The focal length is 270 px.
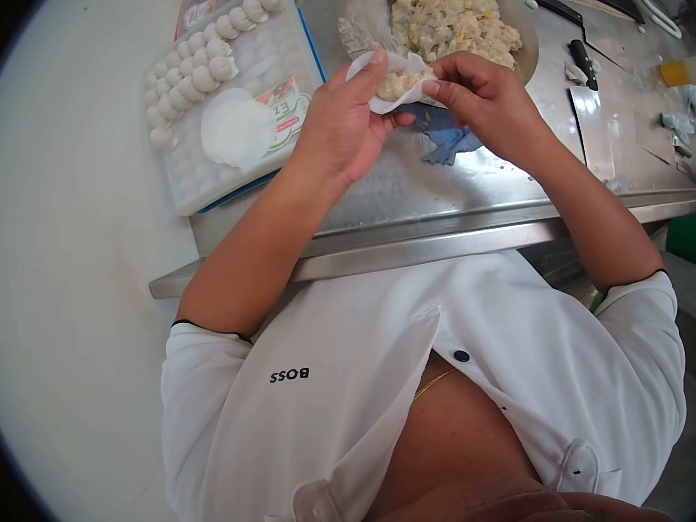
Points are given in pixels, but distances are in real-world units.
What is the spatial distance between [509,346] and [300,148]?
0.710 ft

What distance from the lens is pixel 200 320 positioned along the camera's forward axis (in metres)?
0.238

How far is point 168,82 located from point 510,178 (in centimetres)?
59.0

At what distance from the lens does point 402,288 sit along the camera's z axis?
231mm

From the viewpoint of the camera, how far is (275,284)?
25.8 centimetres

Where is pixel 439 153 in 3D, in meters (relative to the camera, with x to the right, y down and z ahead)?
(0.139, -0.165, 0.369)

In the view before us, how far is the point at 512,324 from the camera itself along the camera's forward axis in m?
0.167

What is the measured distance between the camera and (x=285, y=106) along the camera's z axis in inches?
12.19

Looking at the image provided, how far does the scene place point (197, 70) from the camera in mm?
273

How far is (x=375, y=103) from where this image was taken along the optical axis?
0.202 metres

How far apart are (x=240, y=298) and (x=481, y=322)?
0.203 meters

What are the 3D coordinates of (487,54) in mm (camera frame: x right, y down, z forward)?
(185, -285, 248)

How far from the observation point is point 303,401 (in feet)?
0.516

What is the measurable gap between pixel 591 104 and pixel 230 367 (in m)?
0.694

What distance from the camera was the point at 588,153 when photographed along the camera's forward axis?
31.4 centimetres

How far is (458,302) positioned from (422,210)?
23.9 cm

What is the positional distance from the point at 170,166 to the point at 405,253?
40.1 cm

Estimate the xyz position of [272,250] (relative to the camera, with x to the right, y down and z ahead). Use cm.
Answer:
(-6.6, -0.9, 22.7)
